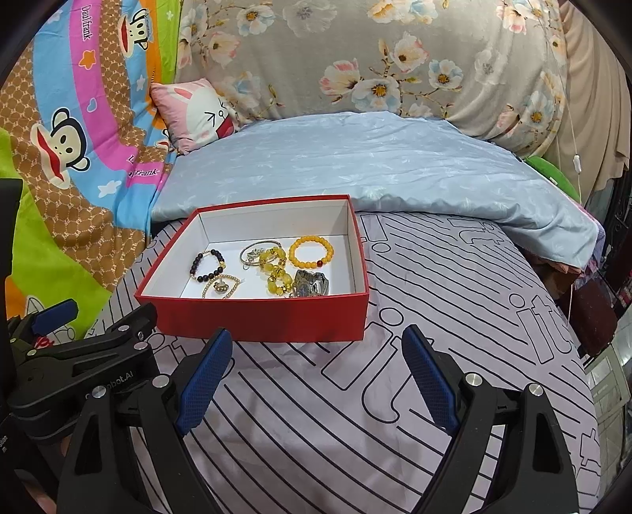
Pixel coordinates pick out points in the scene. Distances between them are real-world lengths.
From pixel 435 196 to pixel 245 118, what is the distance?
100.8 centimetres

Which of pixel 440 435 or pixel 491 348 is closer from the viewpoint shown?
pixel 440 435

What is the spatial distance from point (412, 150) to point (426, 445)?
0.68 m

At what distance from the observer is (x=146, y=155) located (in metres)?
0.55

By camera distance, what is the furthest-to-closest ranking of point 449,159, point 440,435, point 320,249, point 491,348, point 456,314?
1. point 449,159
2. point 320,249
3. point 456,314
4. point 491,348
5. point 440,435

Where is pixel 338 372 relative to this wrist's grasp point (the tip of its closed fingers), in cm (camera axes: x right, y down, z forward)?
(1.7, 5.8, 7.4)

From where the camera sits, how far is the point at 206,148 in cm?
76.0

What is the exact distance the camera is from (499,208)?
36.6 cm

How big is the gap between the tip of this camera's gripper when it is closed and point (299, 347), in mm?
105

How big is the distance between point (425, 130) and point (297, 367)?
1006mm

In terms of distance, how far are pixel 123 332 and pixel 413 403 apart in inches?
8.37

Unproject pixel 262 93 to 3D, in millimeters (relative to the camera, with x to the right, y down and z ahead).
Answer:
(-248, -783, 894)

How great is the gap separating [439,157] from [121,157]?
0.87 metres

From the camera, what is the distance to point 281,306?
0.19m

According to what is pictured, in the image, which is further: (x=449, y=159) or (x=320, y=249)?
(x=449, y=159)

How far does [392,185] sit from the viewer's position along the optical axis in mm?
404

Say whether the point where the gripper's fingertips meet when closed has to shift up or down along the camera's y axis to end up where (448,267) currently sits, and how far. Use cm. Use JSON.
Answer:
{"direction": "up", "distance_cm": 3.5}

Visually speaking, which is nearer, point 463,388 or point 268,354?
point 463,388

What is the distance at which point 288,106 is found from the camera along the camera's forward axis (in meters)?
0.95

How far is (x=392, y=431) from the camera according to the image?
157mm

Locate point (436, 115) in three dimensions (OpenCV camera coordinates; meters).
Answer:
(0.561, -0.712, 0.896)

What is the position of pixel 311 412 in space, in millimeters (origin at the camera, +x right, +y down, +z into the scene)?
(-5, 121, 177)

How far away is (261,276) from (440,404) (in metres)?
0.27

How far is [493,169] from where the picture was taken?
1.776ft

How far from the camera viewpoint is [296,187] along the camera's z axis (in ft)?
1.38

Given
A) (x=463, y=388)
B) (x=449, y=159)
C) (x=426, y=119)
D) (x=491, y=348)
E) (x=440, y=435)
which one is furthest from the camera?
(x=426, y=119)

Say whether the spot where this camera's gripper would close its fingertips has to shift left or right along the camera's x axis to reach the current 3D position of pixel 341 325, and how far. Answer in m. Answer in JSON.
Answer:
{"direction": "right", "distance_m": 0.020}
